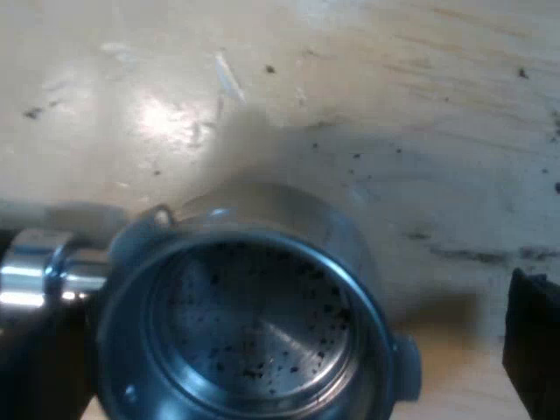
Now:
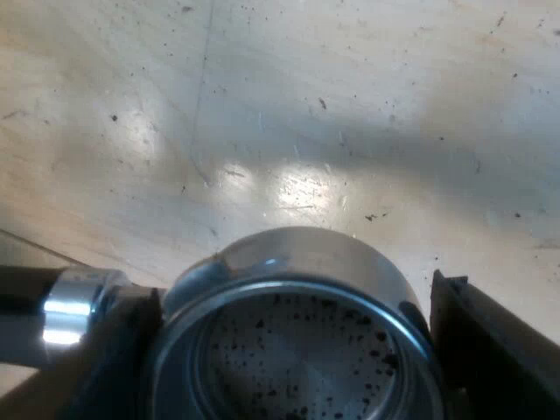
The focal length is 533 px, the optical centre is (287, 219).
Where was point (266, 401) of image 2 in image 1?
moved
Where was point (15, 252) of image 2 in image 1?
out of view
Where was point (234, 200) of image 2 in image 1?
out of view
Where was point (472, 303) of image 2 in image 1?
on the gripper
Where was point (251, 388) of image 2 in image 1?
moved
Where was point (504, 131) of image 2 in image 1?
out of view
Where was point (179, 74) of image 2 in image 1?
out of view
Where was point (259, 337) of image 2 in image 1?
moved
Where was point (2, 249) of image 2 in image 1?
out of view
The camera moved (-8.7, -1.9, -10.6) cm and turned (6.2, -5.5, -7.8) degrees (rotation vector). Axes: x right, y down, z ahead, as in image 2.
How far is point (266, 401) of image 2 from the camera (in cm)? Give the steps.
In image 1: it moved, so can't triangulate
Depth by eye ≈ 12.7 cm
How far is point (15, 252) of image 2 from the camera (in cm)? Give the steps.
In image 1: out of view, so can't triangulate
Depth by eye ≈ 31.6 cm
